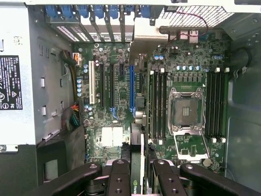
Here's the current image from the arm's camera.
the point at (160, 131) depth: 34.4 cm
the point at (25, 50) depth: 18.6 cm
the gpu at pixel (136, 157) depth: 12.8 cm
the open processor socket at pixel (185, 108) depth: 34.3 cm
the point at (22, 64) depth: 18.7 cm
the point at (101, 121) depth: 34.2 cm
